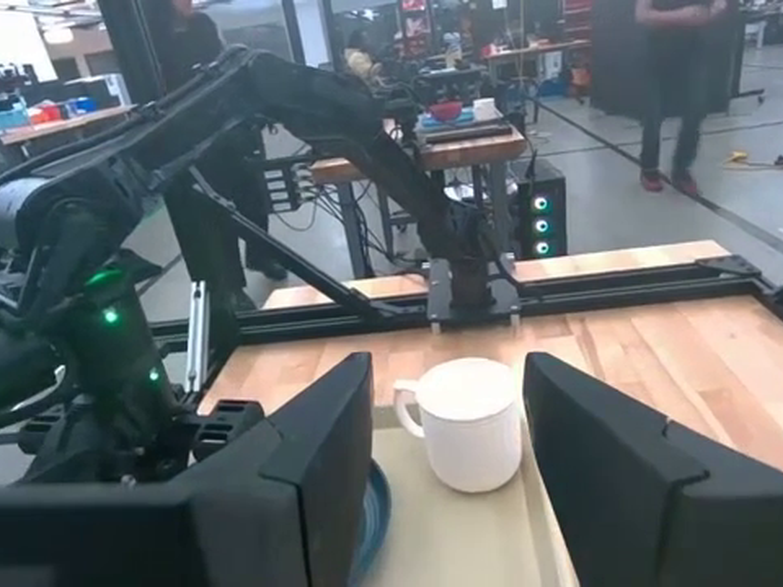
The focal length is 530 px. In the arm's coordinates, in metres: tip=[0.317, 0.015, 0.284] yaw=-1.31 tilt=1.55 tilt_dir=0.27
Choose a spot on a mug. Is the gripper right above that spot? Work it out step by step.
Mug: pixel (468, 419)
Going straight down, the gripper lands: below the image
Offset right in the image ≈ 0.007 m
Offset up in the image ≈ 0.258 m
Image right, in the arm's axes = (cos(yaw), sin(yaw)) = (cos(-1.31), sin(-1.31)) = (0.258, -0.966)
Image up, in the arm's axes = (-sin(yaw), cos(yaw)) = (0.966, 0.258)
Move = offset right · image right + offset up · image up = 0.007 · (0.258, -0.966) + 0.258 · (0.966, 0.258) = (0.251, 0.060) m
Goal = tip + move = (0.317, 0.015) + (0.251, 0.060) = (0.568, 0.075) m
Length of the move = √(0.251² + 0.060²) = 0.258 m
Lined up (within 0.02 m)? 0.258 ≥ 0.02, so no
